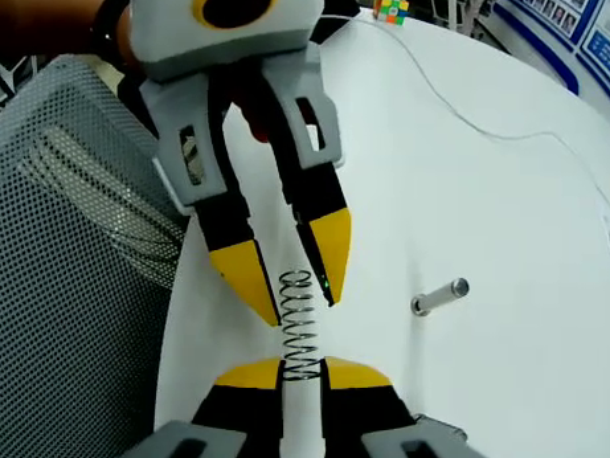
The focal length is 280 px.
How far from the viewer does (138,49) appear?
0.233ft

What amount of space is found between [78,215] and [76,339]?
0.282ft

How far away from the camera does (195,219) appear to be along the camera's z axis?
0.709 ft

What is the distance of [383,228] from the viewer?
8.67 inches

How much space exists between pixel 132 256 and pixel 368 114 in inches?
10.52

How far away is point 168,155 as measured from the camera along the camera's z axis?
0.104 m

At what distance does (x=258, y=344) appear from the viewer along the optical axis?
176mm

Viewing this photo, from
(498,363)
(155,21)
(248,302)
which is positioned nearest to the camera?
(155,21)

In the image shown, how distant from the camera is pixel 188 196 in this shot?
10.8 cm

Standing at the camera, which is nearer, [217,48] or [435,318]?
[217,48]

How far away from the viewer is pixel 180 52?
0.082 m

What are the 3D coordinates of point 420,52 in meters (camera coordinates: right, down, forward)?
(0.195, -0.299, 0.375)

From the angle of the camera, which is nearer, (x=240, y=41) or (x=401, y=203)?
(x=240, y=41)

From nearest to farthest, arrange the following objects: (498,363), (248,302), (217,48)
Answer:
(217,48) < (248,302) < (498,363)

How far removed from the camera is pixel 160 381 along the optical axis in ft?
0.517

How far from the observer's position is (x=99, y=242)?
15.8 centimetres

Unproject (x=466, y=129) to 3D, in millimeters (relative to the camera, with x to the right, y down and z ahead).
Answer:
(200, -123, 288)

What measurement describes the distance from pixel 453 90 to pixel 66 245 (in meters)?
0.468

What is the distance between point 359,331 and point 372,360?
23 millimetres

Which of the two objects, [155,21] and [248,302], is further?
[248,302]

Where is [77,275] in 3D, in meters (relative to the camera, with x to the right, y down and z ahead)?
(-0.153, 0.032, 0.140)

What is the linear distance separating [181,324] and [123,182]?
4.44 inches
